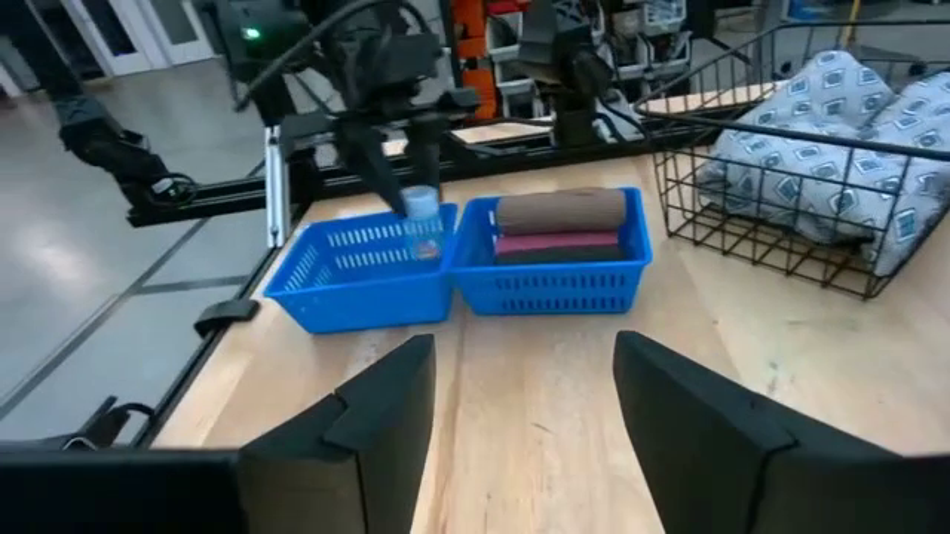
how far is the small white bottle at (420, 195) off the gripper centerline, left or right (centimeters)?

Something like 6.1 centimeters to the left.

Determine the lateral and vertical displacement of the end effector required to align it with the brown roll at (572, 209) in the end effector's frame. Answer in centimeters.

It's 6.6 centimeters to the right and 3.8 centimeters down.

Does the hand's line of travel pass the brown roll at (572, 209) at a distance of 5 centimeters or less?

no

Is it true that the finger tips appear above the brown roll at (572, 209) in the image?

No.

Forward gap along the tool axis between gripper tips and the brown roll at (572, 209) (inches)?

Looks like 11.4 inches.

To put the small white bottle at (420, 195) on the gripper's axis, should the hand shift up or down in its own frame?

It's down.

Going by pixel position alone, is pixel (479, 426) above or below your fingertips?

Pixel (479, 426) appears below the fingertips in the frame.

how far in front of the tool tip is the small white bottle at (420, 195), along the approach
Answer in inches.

That'd be 12.3 inches.

